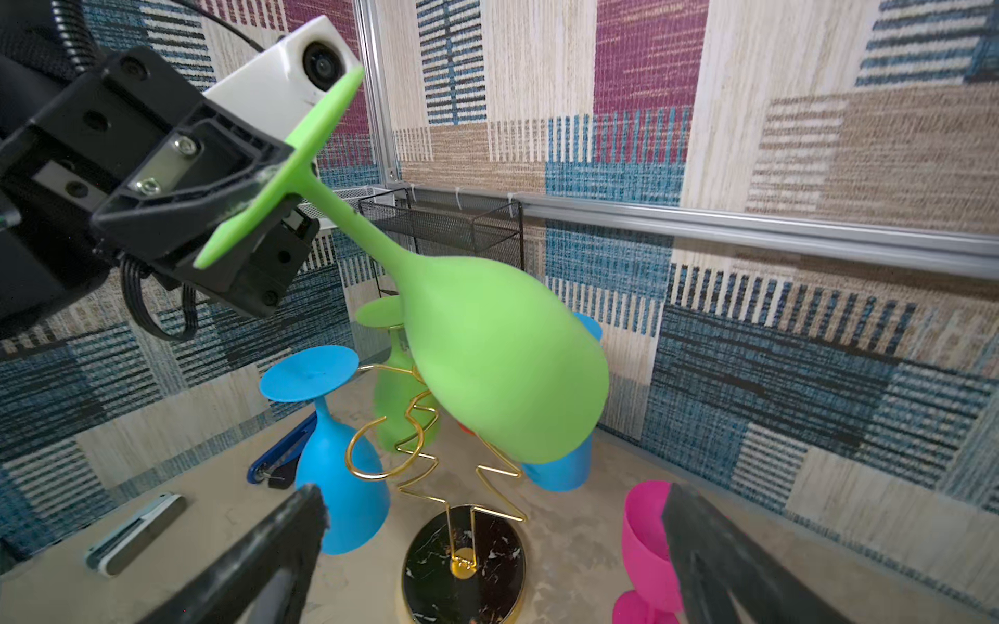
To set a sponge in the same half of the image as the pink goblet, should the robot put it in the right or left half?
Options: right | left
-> right
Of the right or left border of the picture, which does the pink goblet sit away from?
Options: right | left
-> left
